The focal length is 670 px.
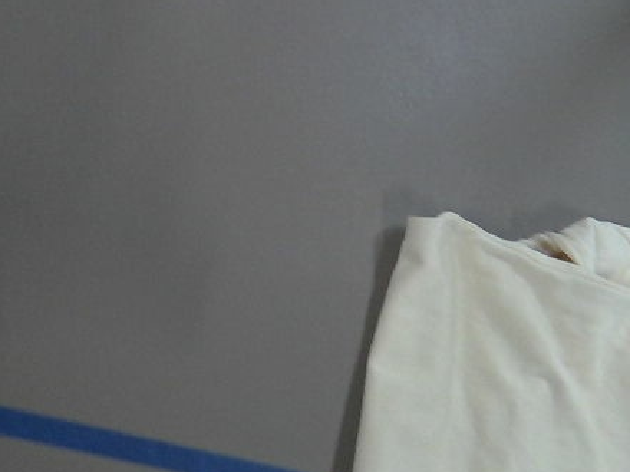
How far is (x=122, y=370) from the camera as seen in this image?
249mm

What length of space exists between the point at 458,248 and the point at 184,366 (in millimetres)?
130

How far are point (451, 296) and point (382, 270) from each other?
0.034 m

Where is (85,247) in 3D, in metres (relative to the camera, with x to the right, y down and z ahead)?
(-0.087, 0.004, 0.255)

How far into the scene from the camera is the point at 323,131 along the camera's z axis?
30.3cm

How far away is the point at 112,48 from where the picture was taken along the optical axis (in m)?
0.277

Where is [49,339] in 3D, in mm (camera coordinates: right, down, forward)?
(-97, 38, 243)

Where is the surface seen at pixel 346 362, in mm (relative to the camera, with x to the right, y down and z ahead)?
(13, 54, 281)

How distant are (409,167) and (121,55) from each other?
0.136 m

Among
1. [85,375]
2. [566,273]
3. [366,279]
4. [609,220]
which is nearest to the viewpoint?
[85,375]

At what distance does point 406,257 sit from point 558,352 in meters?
0.091

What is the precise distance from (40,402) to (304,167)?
14.2cm

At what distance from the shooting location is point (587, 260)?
1.060ft

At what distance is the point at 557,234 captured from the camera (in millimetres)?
328

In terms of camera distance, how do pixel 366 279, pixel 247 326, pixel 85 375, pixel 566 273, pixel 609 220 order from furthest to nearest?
pixel 609 220 → pixel 566 273 → pixel 366 279 → pixel 247 326 → pixel 85 375

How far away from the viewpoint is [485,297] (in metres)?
0.307

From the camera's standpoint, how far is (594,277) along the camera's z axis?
32.1 centimetres

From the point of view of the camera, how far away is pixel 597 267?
13.00 inches

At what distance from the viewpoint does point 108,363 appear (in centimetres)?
24.8

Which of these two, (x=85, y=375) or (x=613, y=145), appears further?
(x=613, y=145)

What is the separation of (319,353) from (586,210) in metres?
0.168

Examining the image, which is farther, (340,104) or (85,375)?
(340,104)

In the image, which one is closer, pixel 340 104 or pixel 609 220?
pixel 340 104
